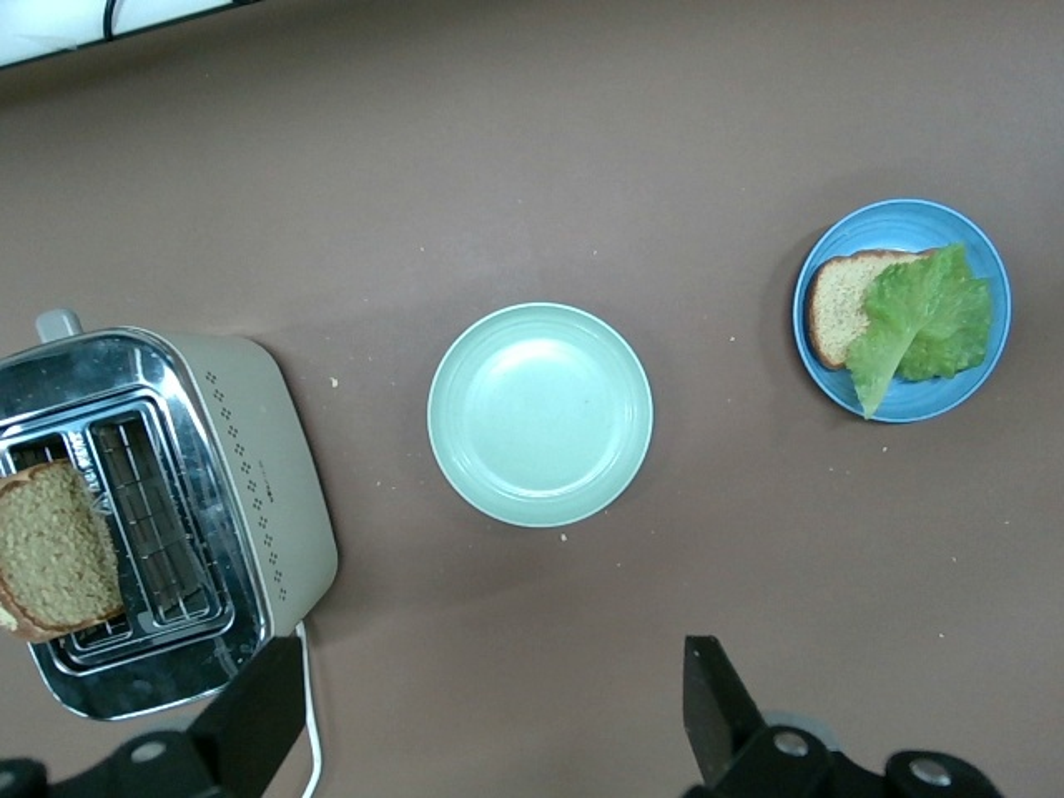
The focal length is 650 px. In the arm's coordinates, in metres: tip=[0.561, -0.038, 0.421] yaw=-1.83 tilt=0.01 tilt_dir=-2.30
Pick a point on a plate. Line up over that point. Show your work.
Plate: at (541, 408)
Where the gripper would land: (523, 432)
Error right in the image ≈ 0.016 m
Error up in the image ≈ 0.022 m
Image right, in the arm's axes = (cos(yaw), sin(yaw)) = (cos(-1.83), sin(-1.83)) = (-0.256, -0.967)
Image up, in the arm's axes = (-sin(yaw), cos(yaw)) = (0.967, -0.256)
Move = error right * image right + error up * image up = 0.016 * (-0.256, -0.967) + 0.022 * (0.967, -0.256) = (0.017, -0.021) m
Goal = tip + move = (0.561, -0.038) + (0.017, -0.021) = (0.578, -0.059) m
Length of the move = sqrt(0.017^2 + (-0.021)^2) = 0.027 m
Lined up before the move (within 0.02 m)? 0.027 >= 0.02, so no
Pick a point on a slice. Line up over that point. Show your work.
Slice: at (57, 549)
Where the gripper would land: (523, 432)
Error right in the image ≈ -0.289 m
Error up in the image ≈ -0.044 m
Image right, in the arm's axes = (cos(yaw), sin(yaw)) = (cos(-1.83), sin(-1.83)) = (-0.256, -0.967)
Image up, in the arm's axes = (-sin(yaw), cos(yaw)) = (0.967, -0.256)
Move = error right * image right + error up * image up = -0.289 * (-0.256, -0.967) + (-0.044) * (0.967, -0.256) = (0.031, 0.291) m
Goal = tip + move = (0.561, -0.038) + (0.031, 0.291) = (0.592, 0.253) m
Length of the move = sqrt(0.031^2 + 0.291^2) = 0.293 m
Lined up before the move (within 0.02 m)? 0.293 >= 0.02, so no
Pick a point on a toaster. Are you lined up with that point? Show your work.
Toaster: at (178, 428)
Where the gripper would land: (523, 432)
Error right in the image ≈ -0.217 m
Error up in the image ≈ 0.029 m
Image right, in the arm's axes = (cos(yaw), sin(yaw)) = (cos(-1.83), sin(-1.83)) = (-0.256, -0.967)
Image up, in the arm's axes = (-sin(yaw), cos(yaw)) = (0.967, -0.256)
Move = error right * image right + error up * image up = -0.217 * (-0.256, -0.967) + 0.029 * (0.967, -0.256) = (0.084, 0.202) m
Goal = tip + move = (0.561, -0.038) + (0.084, 0.202) = (0.645, 0.164) m
Length of the move = sqrt(0.084^2 + 0.202^2) = 0.219 m
Lined up (within 0.02 m)? 0.219 >= 0.02, so no
